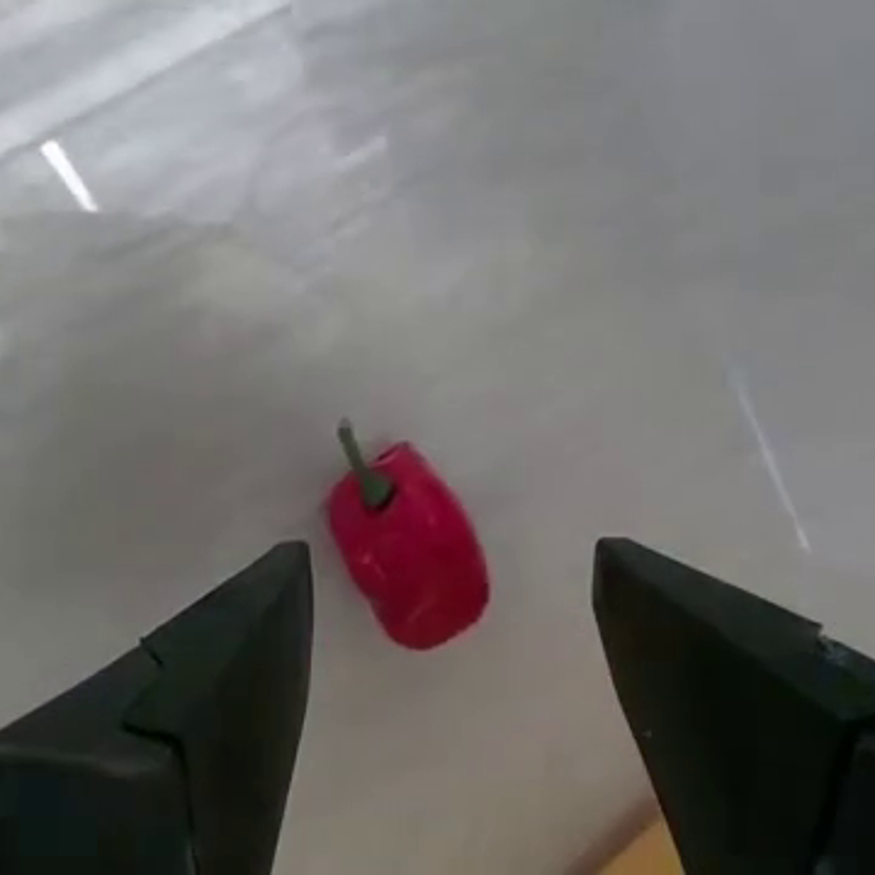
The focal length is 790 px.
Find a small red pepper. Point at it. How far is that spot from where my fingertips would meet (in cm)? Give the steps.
Where the fingertips would meet: pixel (449, 583), depth ~ 11.0 cm
Small red pepper: pixel (404, 535), depth ~ 12.9 cm
Ahead = object depth - fingertip depth = 12.9 - 11.0 = 1.9 cm
Right of the fingertips ~ -0.5 cm
Down from the fingertips ~ -0.4 cm
Straight-line distance = sqrt(ahead**2 + right**2 + down**2) = sqrt(1.9**2 + (-0.5)**2 + (-0.4)**2) = 2.0 cm
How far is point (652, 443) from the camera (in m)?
0.17
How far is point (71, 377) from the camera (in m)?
0.13
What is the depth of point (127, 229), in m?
0.12
